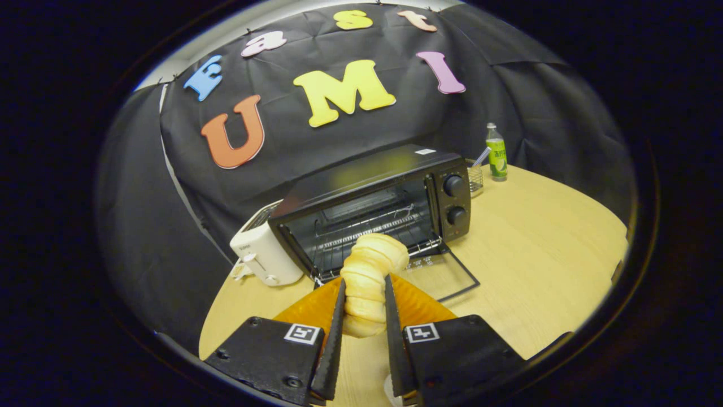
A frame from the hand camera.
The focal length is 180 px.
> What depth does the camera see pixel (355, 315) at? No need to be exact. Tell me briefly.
About 4 inches.
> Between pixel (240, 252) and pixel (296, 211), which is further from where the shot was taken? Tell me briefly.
Pixel (240, 252) is farther.
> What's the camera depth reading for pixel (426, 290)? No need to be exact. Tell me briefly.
Roughly 10 inches.
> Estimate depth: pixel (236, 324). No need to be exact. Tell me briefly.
It's roughly 10 inches from the lens.
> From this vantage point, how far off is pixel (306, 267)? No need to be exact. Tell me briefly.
Estimated at 11 inches.
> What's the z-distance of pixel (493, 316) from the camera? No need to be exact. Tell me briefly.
Looks like 6 inches.
